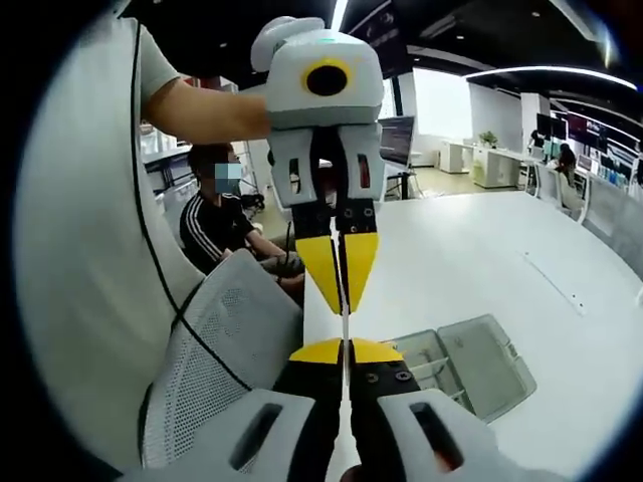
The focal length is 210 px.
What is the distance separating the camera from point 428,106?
3.548 metres

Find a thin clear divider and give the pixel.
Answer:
[346, 326]

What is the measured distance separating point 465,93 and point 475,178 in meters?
2.192

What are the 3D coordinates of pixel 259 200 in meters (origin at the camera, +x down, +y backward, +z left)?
(-0.728, -3.253, 1.260)

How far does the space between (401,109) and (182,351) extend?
1.117 m

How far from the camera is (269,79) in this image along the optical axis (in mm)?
93

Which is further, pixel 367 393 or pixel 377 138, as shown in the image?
pixel 377 138

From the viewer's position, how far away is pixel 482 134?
3059 mm

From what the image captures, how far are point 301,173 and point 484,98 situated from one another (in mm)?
5872

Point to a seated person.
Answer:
[225, 226]

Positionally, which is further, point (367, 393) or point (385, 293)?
point (385, 293)

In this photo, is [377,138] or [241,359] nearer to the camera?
[377,138]

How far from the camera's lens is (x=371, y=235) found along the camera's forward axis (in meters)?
0.125

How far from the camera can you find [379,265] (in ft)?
1.583

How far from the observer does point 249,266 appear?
12.78 inches

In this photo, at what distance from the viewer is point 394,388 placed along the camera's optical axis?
0.205 feet

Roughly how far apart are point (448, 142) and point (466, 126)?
0.761 meters

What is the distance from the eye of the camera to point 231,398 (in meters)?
0.175

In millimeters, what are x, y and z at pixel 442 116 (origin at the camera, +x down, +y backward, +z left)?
(-2815, -3630, -2315)
